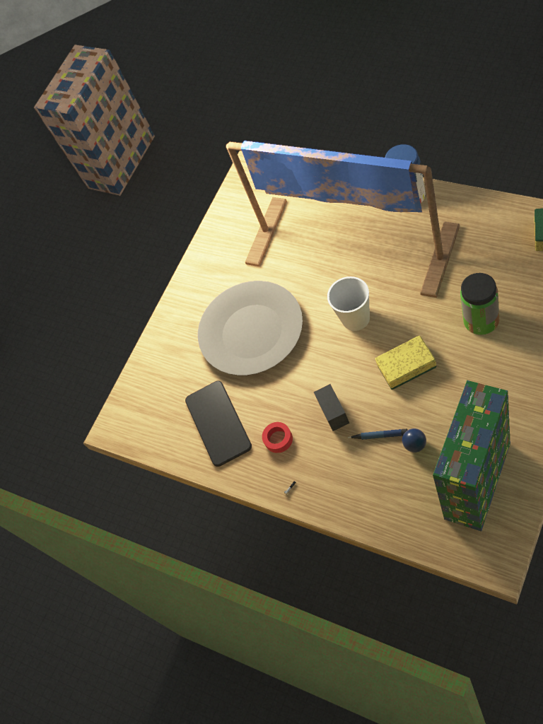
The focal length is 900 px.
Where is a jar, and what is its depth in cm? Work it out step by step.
Pixel: (479, 303)
Edge pixels: (462, 304), (498, 302)
Apparent span = √((498 - 462)² + (304 - 302)²) = 36 px
True span ≈ 5.9 cm
Distance from the camera = focal length · true span / apparent span = 900 · 5.9 / 36 = 147.5 cm
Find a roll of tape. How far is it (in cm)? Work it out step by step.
Pixel: (273, 429)
Edge pixels: (270, 423), (284, 451)
Apparent span = √((284 - 270)² + (451 - 423)²) = 31 px
True span ≈ 5.5 cm
Distance from the camera = focal length · true span / apparent span = 900 · 5.5 / 31 = 159.7 cm
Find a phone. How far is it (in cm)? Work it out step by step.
Pixel: (218, 423)
Edge pixels: (199, 432), (237, 414)
Apparent span = √((237 - 199)² + (432 - 414)²) = 42 px
True span ≈ 7.5 cm
Distance from the camera = focal length · true span / apparent span = 900 · 7.5 / 42 = 160.7 cm
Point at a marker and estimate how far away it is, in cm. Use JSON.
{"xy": [380, 434], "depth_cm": 150.8}
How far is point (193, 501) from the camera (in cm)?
247.4
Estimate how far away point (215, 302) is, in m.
1.709
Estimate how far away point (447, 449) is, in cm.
126.6
